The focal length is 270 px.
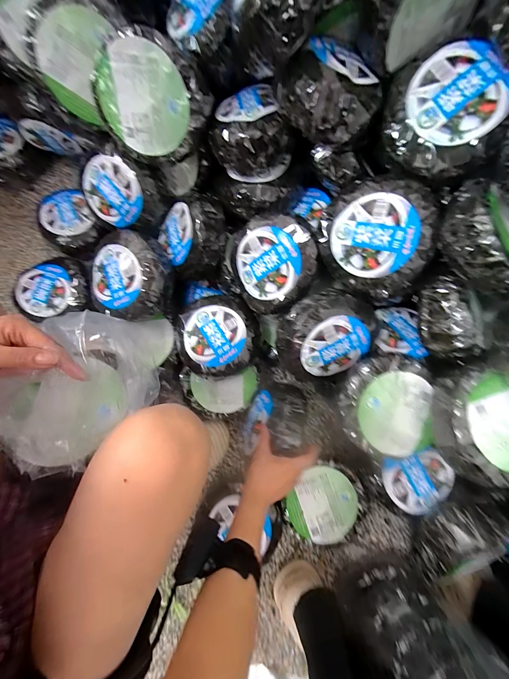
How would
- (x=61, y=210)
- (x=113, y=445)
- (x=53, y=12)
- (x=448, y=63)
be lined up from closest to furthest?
(x=113, y=445)
(x=448, y=63)
(x=53, y=12)
(x=61, y=210)

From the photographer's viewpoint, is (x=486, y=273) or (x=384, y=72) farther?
(x=384, y=72)

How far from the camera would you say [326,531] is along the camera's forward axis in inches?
23.21

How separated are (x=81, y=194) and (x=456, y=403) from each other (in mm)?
949

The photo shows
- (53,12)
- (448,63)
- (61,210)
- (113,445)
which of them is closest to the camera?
(113,445)

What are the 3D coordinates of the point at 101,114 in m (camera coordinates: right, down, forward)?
(-0.279, -0.410, 0.500)

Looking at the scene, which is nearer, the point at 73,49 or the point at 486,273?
the point at 486,273

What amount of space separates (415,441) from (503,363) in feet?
0.615

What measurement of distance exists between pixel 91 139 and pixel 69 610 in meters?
0.793

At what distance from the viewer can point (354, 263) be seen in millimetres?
479

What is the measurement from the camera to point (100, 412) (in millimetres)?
381

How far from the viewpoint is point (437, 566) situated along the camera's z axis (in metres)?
0.498

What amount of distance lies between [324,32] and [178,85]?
9.88 inches

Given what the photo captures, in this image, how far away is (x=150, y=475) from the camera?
24.3cm

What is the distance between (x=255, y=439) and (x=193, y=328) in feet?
0.858

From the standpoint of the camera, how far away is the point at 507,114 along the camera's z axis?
380 millimetres

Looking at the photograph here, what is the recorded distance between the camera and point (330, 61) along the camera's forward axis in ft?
1.384

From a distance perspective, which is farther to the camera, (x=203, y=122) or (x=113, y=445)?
(x=203, y=122)

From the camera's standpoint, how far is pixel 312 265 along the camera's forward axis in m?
0.503

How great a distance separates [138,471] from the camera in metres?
0.242

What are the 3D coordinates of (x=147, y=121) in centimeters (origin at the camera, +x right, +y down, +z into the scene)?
(-19.0, -38.6, 48.7)

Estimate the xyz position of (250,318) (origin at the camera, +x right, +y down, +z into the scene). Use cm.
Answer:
(-0.8, -4.7, 60.8)

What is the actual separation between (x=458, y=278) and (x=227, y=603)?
21.64 inches
